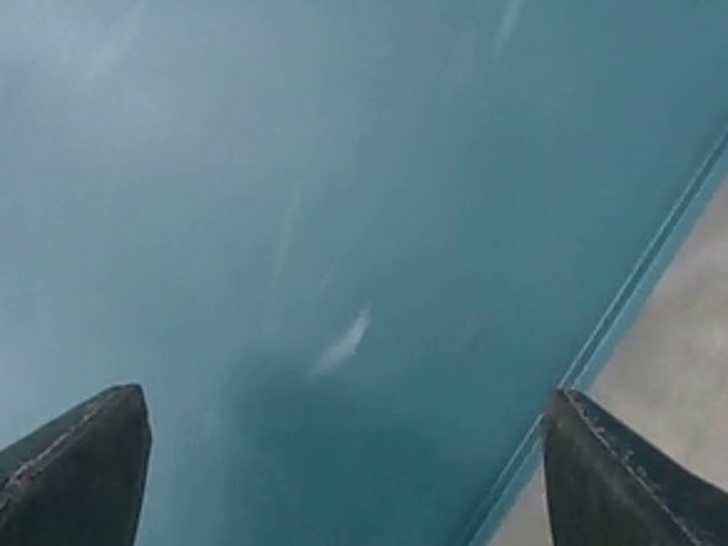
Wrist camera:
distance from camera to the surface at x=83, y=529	0.119 metres
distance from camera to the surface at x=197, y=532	0.181 metres
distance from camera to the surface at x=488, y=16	0.186 metres
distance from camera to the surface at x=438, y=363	0.184 metres
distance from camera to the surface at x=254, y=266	0.183 metres
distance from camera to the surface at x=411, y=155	0.184 metres
